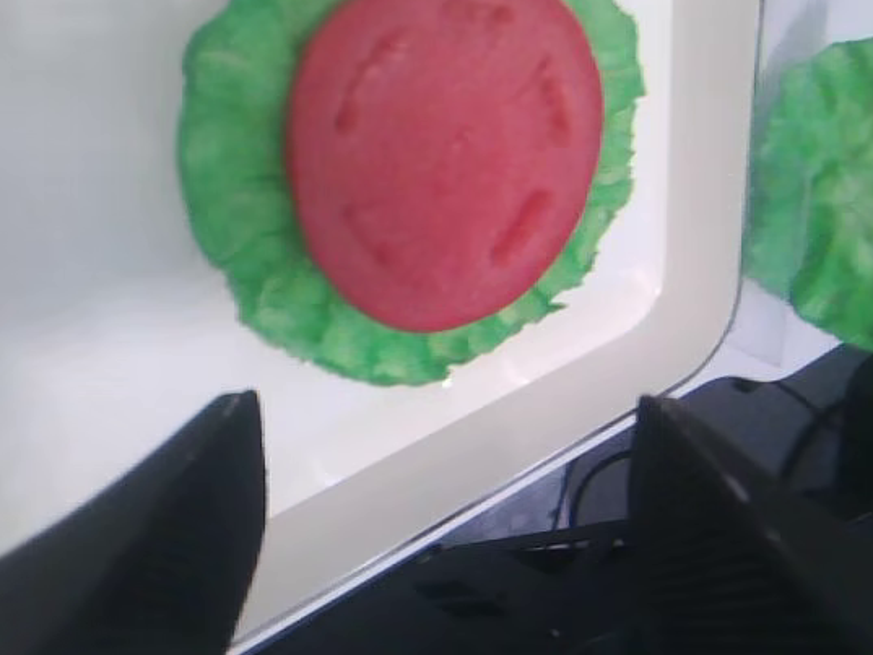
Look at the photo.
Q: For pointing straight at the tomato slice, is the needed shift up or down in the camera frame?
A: Direction: up.
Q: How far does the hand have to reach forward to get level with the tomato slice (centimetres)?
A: Roughly 5.7 centimetres ahead of the tips.
